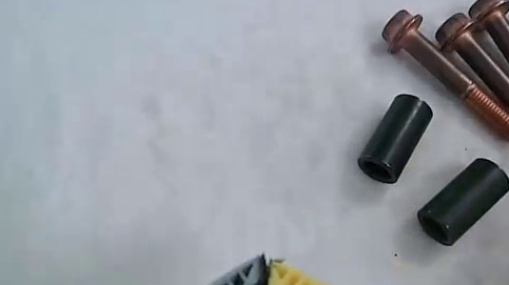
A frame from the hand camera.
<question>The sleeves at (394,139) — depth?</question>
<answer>about 18.4 centimeters</answer>
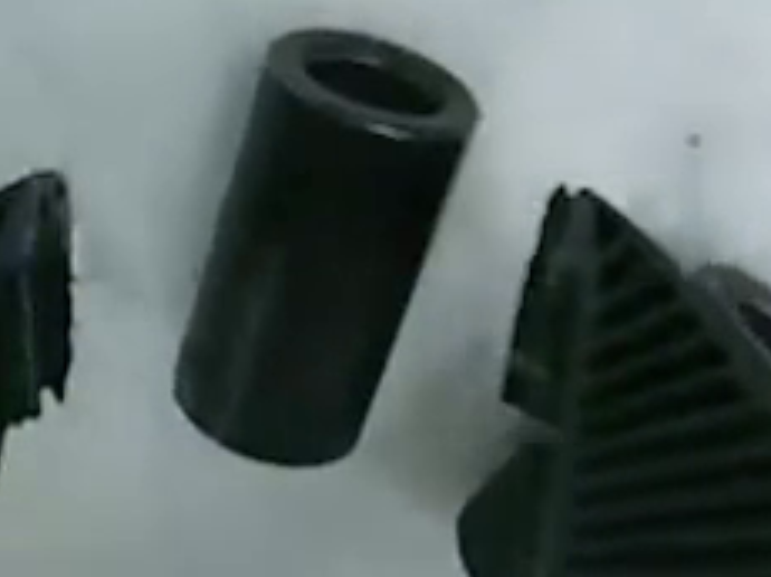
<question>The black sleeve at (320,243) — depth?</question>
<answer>about 13.9 centimeters</answer>
